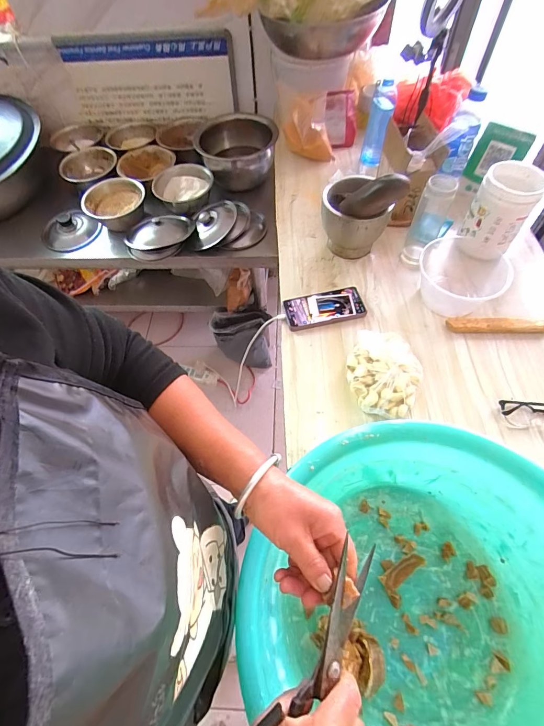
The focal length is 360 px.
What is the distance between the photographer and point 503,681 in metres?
0.46

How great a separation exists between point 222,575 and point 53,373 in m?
0.24

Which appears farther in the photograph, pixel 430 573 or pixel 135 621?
pixel 430 573

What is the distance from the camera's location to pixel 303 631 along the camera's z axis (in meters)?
0.50

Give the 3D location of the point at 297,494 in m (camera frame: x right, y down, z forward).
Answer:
(0.023, 0.119, 0.326)

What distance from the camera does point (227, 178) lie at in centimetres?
121.2

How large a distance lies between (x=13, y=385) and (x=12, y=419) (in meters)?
0.02

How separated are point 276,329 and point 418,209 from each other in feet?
2.92

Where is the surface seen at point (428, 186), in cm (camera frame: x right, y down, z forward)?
(29.2, -33.0, 67.2)

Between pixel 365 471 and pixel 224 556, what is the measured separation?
265 millimetres

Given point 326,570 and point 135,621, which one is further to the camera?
point 326,570

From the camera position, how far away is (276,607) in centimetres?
44.9

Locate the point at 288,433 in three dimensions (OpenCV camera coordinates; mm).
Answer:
(28, 119, 611)

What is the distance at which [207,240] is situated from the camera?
113.9 cm

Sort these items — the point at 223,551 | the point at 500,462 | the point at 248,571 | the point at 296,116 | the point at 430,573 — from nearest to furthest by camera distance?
the point at 223,551 → the point at 248,571 → the point at 500,462 → the point at 430,573 → the point at 296,116

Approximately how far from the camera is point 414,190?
0.79 m

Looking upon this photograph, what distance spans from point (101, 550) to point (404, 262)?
2.623 feet

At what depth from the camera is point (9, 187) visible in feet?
3.66

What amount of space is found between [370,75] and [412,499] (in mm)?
1171

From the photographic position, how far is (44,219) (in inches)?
45.34

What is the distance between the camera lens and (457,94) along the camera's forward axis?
100.6cm

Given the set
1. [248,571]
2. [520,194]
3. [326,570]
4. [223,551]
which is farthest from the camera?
[520,194]

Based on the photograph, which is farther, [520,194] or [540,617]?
[520,194]
